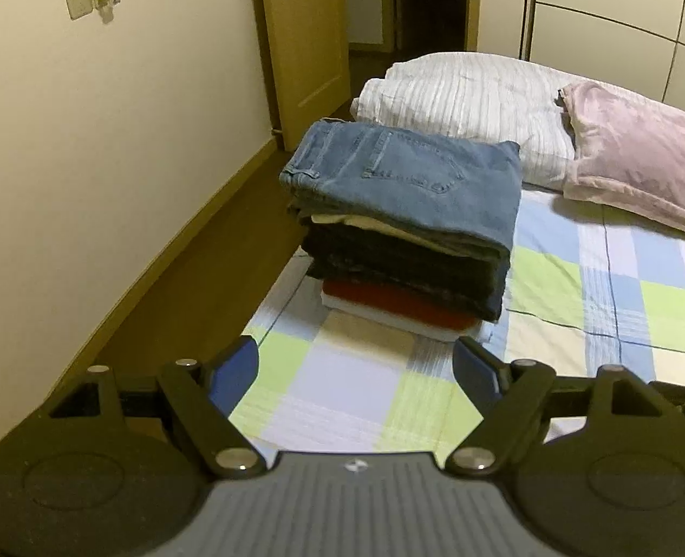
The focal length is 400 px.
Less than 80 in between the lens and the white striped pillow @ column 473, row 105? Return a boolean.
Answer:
True
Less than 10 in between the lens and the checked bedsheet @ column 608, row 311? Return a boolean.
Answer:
False
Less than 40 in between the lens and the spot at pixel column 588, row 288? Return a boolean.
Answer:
True
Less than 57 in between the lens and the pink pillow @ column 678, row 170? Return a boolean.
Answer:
True
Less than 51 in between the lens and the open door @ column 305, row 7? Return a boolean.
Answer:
False
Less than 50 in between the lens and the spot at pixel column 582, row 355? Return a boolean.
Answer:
True
